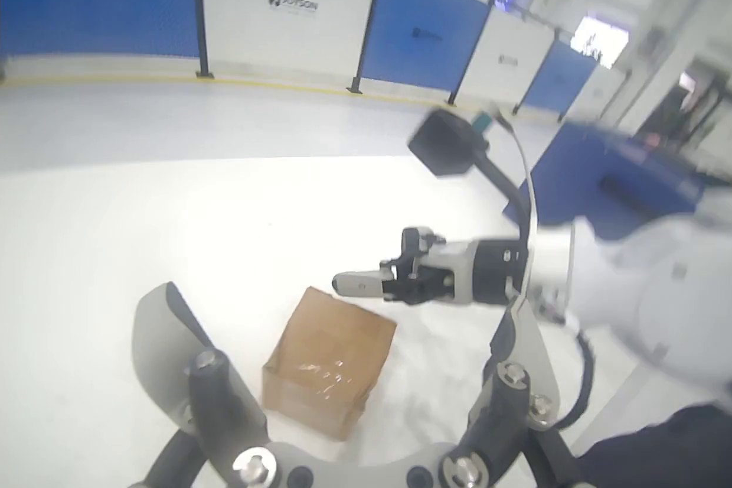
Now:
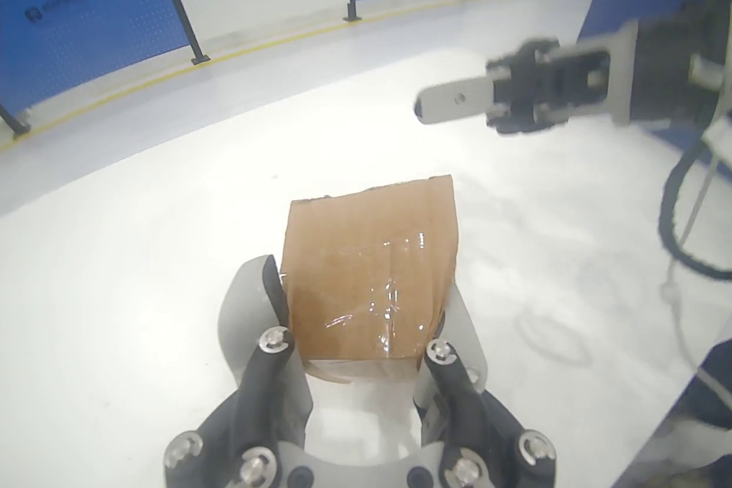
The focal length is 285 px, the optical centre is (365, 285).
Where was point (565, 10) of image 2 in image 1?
[525, 139]
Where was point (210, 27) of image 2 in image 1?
[224, 51]
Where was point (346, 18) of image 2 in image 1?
[348, 88]
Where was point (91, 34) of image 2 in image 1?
[105, 14]
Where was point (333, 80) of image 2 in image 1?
[325, 136]
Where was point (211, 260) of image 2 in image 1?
[197, 284]
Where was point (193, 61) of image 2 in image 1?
[197, 73]
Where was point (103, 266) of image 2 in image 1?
[84, 261]
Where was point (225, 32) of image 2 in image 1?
[237, 60]
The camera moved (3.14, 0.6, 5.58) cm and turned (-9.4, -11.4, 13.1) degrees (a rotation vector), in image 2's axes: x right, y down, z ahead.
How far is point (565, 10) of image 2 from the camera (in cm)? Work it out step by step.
In image 1: (525, 139)
Lens distortion: too large to triangulate
Estimated depth ≈ 256.3 cm
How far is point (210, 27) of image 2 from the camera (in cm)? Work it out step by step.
In image 1: (224, 51)
Lens distortion: too large to triangulate
Estimated depth ≈ 204.2 cm
